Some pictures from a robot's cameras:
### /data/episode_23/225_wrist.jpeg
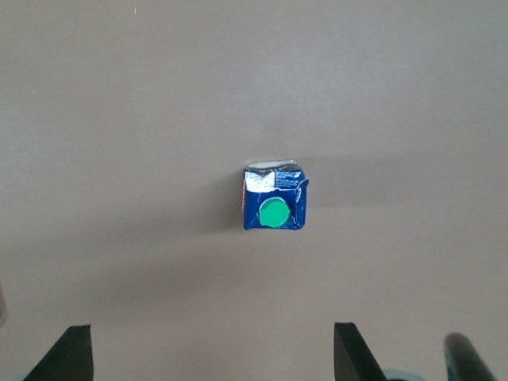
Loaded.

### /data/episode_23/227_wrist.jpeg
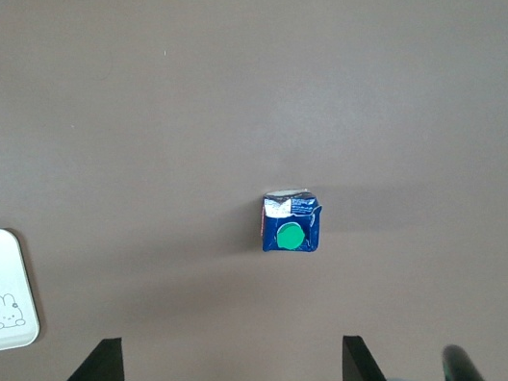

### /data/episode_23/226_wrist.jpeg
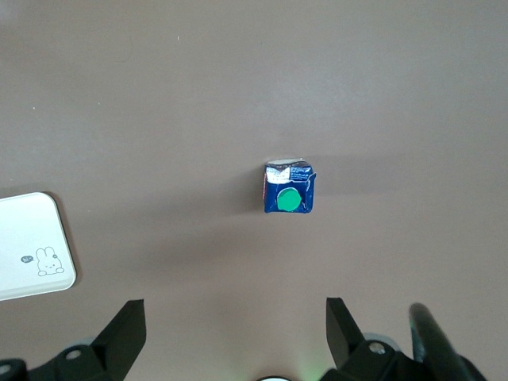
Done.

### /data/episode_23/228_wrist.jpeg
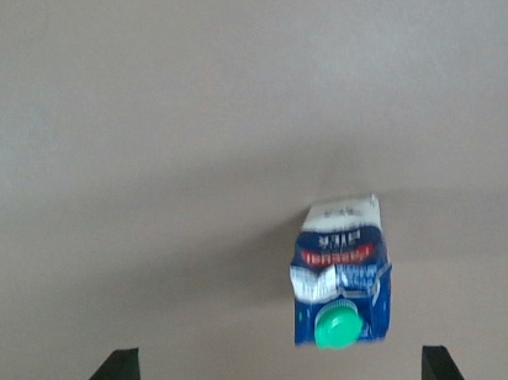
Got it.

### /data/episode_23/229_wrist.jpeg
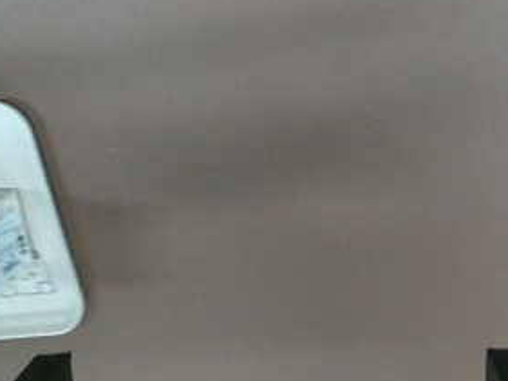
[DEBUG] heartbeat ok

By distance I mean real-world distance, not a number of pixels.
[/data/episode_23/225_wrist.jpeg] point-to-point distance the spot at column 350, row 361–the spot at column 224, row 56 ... 22.0 inches
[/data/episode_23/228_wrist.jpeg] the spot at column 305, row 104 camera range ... 19.6 inches
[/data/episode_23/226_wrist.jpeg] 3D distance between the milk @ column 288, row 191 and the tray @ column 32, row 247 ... 23.1 inches
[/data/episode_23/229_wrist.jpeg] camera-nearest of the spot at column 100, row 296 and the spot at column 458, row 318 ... The spot at column 458, row 318
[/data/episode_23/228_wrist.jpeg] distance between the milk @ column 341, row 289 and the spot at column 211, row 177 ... 9.6 inches
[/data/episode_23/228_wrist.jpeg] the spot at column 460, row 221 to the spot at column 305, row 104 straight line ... 8.3 inches
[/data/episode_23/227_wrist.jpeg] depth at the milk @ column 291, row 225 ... 17.5 inches
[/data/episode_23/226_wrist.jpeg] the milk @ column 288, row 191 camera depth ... 16.7 inches
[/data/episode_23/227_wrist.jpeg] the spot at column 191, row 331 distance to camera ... 26.1 inches
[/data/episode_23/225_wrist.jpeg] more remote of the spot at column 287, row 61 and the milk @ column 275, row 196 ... The spot at column 287, row 61
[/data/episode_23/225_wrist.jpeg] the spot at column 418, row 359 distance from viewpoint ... 26.9 inches
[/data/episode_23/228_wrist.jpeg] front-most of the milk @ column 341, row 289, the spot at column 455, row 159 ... The milk @ column 341, row 289
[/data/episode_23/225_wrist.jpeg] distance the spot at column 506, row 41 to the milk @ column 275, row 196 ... 17.9 inches
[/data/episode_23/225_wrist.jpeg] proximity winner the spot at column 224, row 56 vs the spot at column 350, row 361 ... The spot at column 350, row 361
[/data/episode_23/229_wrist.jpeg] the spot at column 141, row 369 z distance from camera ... 26.4 inches
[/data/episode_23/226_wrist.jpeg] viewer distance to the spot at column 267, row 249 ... 25.4 inches
